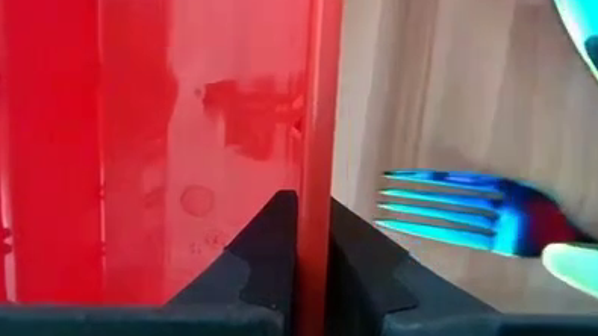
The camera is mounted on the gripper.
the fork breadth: 2.5 centimeters
